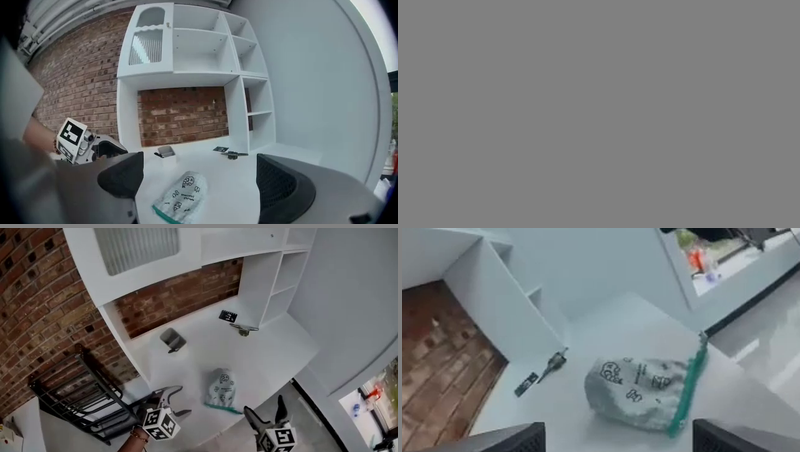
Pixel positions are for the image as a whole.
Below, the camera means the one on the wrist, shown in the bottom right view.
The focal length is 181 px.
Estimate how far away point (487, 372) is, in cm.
63.6
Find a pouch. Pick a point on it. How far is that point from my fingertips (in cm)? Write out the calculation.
Where the fingertips would meet: pixel (630, 418), depth ≈ 11.0 cm
Pouch: pixel (636, 389), depth ≈ 29.3 cm
Ahead = object depth - fingertip depth = 29.3 - 11.0 = 18.3 cm
Right of the fingertips ≈ 2.3 cm
Down from the fingertips ≈ 3.7 cm
Total distance = √(ahead² + right² + down²) = √(18.3² + 2.3² + 3.7²) = 18.8 cm
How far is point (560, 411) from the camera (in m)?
0.397
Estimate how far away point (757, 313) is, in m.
1.350
